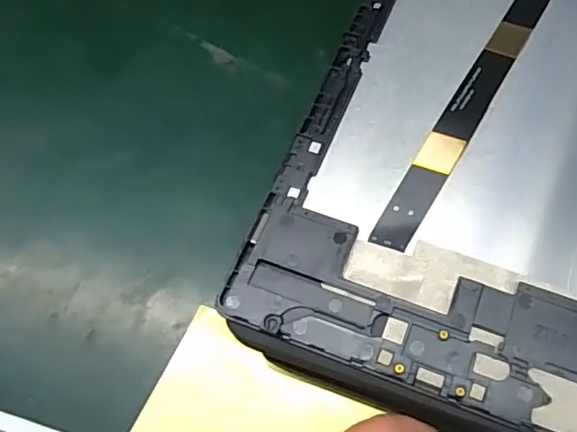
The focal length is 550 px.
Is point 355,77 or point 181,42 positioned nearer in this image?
point 355,77

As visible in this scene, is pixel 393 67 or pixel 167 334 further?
pixel 167 334

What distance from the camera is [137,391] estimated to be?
238 millimetres

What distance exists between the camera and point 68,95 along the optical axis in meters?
0.299

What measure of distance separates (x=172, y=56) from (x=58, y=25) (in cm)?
6.7

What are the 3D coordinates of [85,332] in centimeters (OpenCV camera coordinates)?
(-8.5, 4.9, 25.5)

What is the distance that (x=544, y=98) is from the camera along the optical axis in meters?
0.205

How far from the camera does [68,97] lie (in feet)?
0.978

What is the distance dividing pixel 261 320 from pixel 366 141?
0.077 m

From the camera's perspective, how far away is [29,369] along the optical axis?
255mm

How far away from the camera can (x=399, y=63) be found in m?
0.223

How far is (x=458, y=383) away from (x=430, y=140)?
0.087 metres

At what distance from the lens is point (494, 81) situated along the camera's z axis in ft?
0.685

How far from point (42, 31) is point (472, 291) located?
0.266 metres

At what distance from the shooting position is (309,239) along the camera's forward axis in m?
0.196

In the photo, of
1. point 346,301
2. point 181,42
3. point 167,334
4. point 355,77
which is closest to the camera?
point 346,301

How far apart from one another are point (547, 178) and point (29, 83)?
0.257 metres

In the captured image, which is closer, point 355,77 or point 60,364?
point 355,77

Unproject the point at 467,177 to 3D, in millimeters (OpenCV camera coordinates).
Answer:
(67, -14, 199)

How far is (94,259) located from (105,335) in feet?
0.114

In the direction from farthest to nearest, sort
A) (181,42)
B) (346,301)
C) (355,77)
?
(181,42) → (355,77) → (346,301)

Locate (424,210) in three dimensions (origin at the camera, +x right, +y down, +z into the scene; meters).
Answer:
(0.050, -0.002, 0.197)

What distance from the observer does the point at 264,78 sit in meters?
0.291
